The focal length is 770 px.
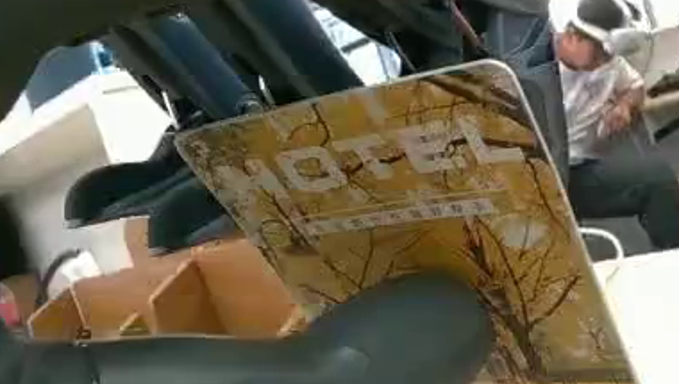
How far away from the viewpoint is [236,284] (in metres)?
0.291

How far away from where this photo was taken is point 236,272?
28.9 cm

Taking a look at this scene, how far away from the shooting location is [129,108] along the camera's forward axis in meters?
0.605

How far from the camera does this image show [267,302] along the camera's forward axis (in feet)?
0.920

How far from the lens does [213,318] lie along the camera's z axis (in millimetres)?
302

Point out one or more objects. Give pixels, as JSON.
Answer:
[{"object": "card", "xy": [433, 238]}]

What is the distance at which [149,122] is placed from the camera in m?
0.615
